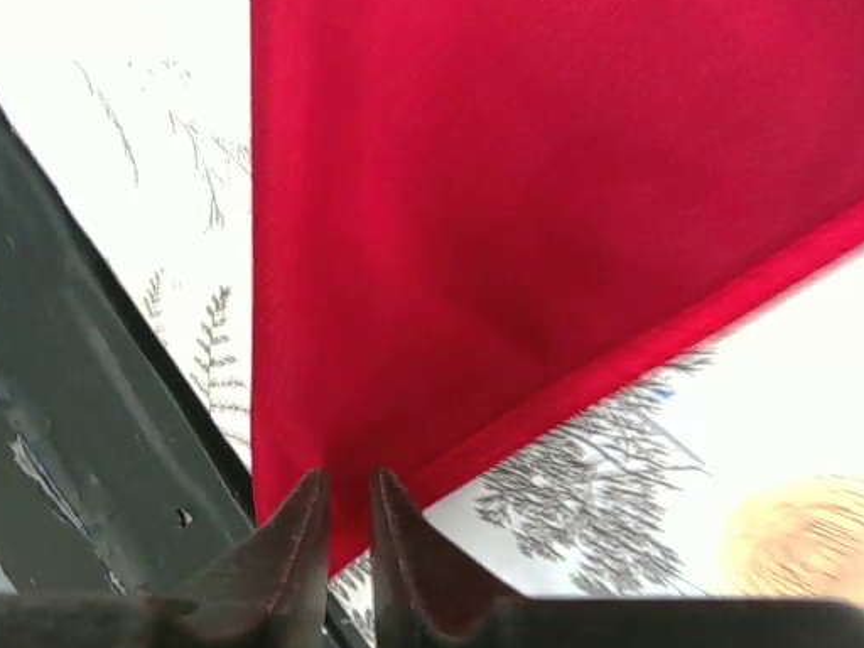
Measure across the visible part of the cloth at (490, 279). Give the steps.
Actual span ≈ 10.8 cm
Opposite edges: (255, 279), (802, 279)
Apparent span = 802 - 255 = 547 px
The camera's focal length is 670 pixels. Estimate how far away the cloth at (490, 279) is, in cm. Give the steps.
Depth = focal length · actual span / apparent span = 670 · 10.8 / 547 = 13.2 cm
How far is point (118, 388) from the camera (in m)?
0.191
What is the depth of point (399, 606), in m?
0.080
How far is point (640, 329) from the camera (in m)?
0.123
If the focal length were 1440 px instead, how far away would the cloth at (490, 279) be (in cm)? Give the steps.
Depth = focal length · actual span / apparent span = 1440 · 10.8 / 547 = 28.4 cm
